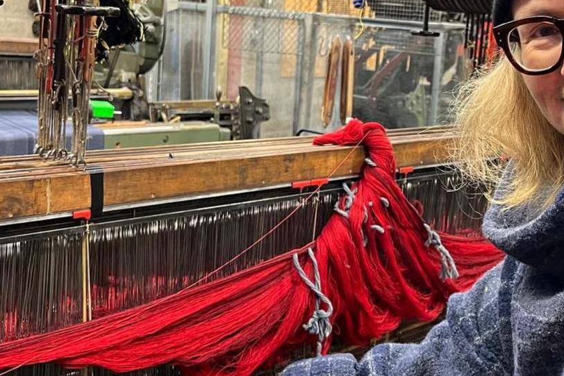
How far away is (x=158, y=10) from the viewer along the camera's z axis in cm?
487

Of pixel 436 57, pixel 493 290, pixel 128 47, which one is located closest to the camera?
pixel 493 290

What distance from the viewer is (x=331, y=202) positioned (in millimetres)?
2164

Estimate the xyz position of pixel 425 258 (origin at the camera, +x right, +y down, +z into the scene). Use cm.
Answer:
(40, 20, 231)

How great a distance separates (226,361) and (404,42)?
5552mm

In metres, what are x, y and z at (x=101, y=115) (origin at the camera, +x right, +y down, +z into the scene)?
(-0.71, -0.29, 3.43)

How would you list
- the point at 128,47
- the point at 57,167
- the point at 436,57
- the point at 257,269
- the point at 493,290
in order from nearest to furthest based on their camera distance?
the point at 493,290, the point at 57,167, the point at 257,269, the point at 128,47, the point at 436,57

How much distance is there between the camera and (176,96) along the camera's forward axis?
829 centimetres

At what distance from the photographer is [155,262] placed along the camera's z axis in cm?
184

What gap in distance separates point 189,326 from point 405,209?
27.6 inches

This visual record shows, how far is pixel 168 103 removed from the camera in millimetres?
4604

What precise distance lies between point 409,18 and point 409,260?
6.12 m

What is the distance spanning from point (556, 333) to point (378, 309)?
1213 millimetres

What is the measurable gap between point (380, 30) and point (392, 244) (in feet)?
17.2

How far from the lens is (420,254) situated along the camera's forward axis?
2.29 metres

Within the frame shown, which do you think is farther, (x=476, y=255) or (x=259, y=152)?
(x=476, y=255)

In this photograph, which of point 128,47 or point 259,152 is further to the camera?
point 128,47

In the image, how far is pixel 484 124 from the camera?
52.8 inches

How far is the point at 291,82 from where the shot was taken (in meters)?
8.34

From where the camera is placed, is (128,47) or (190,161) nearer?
(190,161)

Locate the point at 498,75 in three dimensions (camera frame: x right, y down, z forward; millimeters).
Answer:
(342, -179, 1301)

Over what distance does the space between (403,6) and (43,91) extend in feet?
22.5

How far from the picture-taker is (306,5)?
8.98 m
